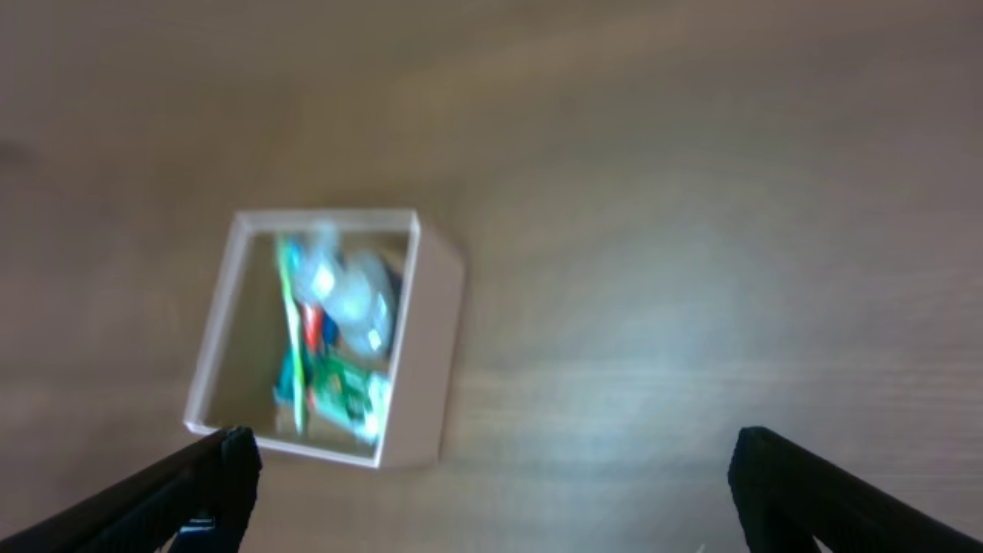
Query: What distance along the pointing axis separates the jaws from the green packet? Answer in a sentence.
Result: The forward distance from the fingertips along the gripper's axis to the green packet is 30.1 centimeters.
